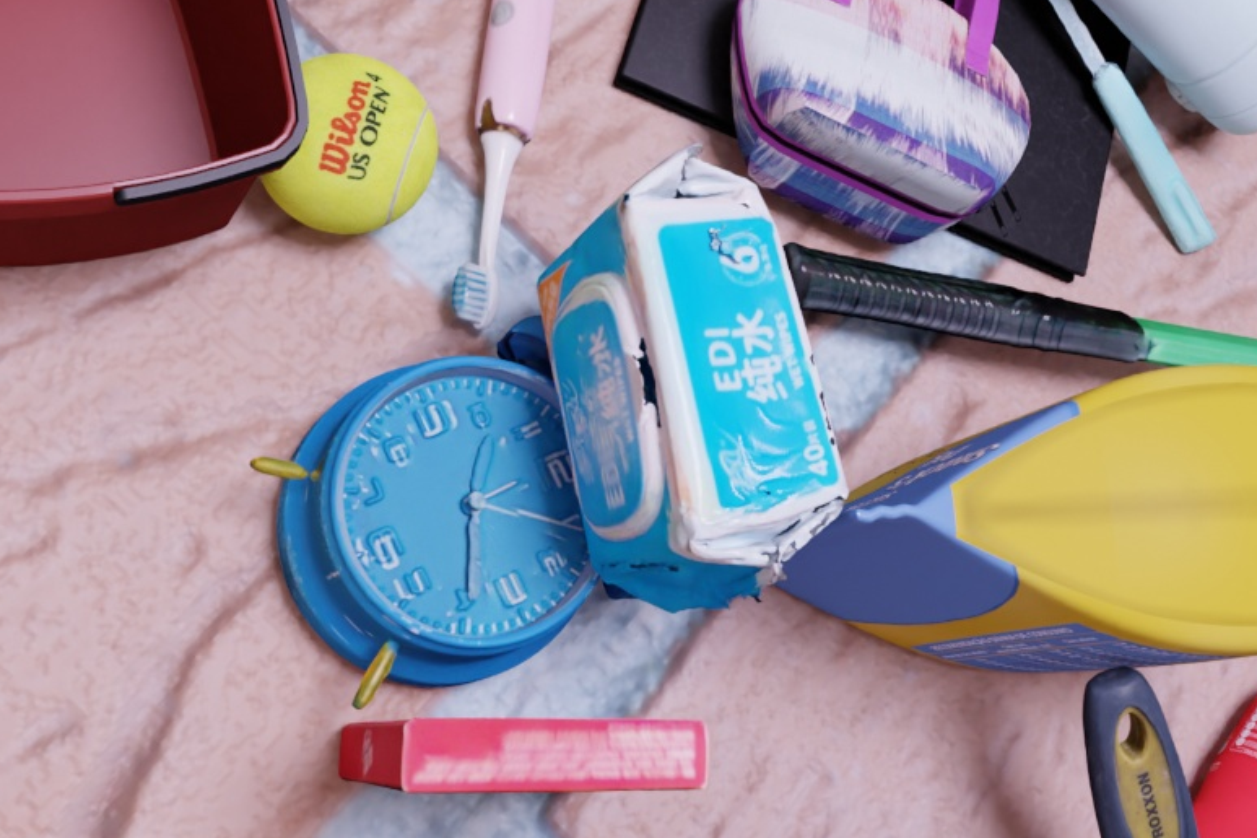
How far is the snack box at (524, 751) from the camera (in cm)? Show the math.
Opposite edges: (340, 756), (708, 756)
True size ~ 11.7 cm
Size in the image = 708 - 340 = 368 px
Focal length ~ 1490 px
Depth = focal length * true size / size in the image = 1490 * 11.7 / 368 = 47.4 cm
